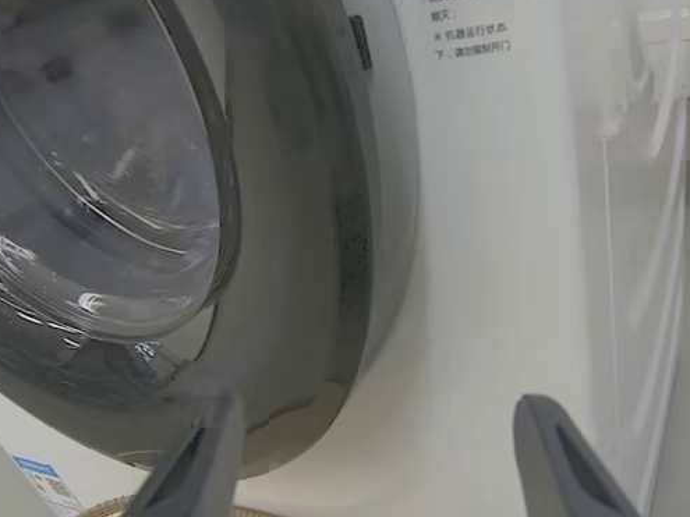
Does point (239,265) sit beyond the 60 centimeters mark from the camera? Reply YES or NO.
NO
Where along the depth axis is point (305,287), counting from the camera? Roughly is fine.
Approx. 29 centimeters
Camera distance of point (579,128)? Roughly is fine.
Approx. 26 centimeters
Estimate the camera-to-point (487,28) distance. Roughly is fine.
Approx. 25 centimeters
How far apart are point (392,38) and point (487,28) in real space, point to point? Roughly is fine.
Approx. 4 centimeters
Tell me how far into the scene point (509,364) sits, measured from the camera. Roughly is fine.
Approx. 32 centimeters
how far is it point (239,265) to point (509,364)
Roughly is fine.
Approx. 14 centimeters
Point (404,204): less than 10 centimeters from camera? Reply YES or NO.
NO
